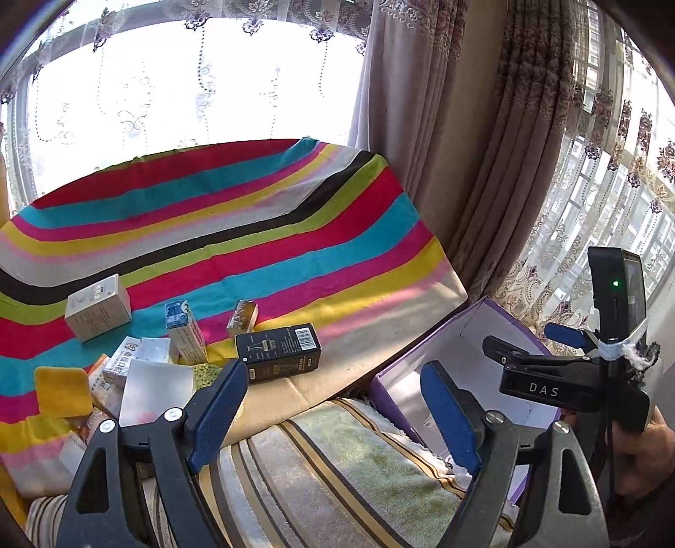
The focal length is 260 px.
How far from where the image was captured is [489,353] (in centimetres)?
19.2

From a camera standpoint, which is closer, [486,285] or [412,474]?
[412,474]

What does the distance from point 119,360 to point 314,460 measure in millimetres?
217

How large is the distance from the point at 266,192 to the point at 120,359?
512 mm

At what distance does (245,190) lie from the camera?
23.38 inches

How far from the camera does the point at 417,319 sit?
14.39 inches

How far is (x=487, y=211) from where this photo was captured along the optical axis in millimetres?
859

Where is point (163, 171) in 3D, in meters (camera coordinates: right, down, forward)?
(-0.405, -0.288, 0.479)

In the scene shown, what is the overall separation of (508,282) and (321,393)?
1.15 m

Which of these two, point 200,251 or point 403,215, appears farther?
point 403,215

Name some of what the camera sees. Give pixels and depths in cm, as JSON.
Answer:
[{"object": "black box", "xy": [278, 352], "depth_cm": 24.5}, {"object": "striped cloth", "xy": [252, 235], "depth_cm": 47.3}, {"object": "striped cushion", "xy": [337, 463], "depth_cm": 15.5}]

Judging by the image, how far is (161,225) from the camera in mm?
470

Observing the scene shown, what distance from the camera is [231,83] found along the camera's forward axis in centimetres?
46.0

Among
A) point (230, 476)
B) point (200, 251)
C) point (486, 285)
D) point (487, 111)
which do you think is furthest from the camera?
point (486, 285)

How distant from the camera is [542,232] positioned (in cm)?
81.0

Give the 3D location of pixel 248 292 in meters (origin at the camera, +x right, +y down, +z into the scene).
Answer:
(-0.120, 0.001, 0.357)

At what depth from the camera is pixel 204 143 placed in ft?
1.77

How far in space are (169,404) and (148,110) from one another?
674 millimetres
